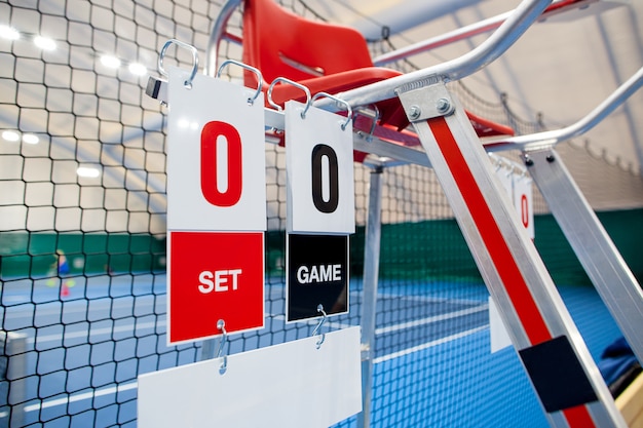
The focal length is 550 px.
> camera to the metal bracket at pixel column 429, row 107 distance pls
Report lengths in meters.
0.724
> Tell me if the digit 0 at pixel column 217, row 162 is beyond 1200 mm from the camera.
Nope.
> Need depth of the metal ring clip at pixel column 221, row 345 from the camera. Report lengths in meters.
0.629
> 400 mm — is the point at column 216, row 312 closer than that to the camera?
Nope.
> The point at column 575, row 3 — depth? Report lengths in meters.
1.028
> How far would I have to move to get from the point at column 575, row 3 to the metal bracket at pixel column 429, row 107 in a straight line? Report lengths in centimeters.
51.6
